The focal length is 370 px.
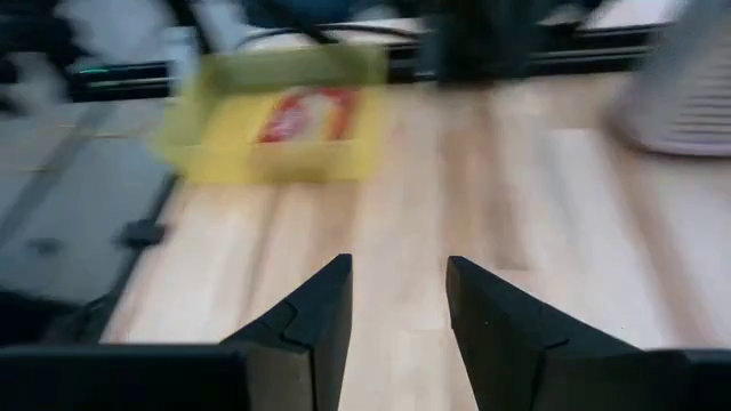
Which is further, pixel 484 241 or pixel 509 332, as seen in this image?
pixel 484 241

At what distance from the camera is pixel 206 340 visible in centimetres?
33.8

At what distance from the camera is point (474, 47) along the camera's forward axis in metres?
0.47

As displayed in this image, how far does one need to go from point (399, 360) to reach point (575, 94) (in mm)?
395

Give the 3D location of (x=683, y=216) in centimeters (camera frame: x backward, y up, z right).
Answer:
(-35.0, -0.9, 30.1)

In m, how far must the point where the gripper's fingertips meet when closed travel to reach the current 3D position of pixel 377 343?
0.23

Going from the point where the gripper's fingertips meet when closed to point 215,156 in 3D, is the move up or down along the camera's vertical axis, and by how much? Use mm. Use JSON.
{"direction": "up", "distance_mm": 75}

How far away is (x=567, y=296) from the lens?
1.051ft

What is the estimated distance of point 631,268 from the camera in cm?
32.7

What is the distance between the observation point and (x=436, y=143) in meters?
0.45

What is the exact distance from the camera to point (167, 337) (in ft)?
1.13

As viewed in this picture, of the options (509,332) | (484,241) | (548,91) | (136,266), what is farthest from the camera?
(548,91)

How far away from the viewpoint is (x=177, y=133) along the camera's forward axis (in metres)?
0.45

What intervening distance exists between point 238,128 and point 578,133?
1.409 feet

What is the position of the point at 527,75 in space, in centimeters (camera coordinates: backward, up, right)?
(-50.1, 17.8, 21.7)

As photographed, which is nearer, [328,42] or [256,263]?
[256,263]

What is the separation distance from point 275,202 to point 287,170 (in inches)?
1.53

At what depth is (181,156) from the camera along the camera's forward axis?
0.42m

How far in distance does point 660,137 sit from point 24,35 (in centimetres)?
80.7

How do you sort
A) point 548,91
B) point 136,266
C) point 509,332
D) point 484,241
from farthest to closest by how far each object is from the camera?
point 548,91 → point 136,266 → point 484,241 → point 509,332

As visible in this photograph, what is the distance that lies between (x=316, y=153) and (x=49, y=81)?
1.627 feet

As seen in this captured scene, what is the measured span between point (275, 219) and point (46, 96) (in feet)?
1.64

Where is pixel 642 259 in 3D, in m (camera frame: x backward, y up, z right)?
(-0.330, -0.047, 0.247)

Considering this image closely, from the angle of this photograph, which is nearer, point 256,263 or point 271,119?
point 256,263

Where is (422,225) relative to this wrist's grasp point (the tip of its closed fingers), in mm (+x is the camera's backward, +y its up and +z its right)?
(-273, 0, 46)

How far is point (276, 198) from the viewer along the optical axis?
0.43m

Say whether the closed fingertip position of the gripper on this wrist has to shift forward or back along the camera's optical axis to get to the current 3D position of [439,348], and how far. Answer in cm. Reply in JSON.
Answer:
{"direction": "forward", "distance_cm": 19.9}
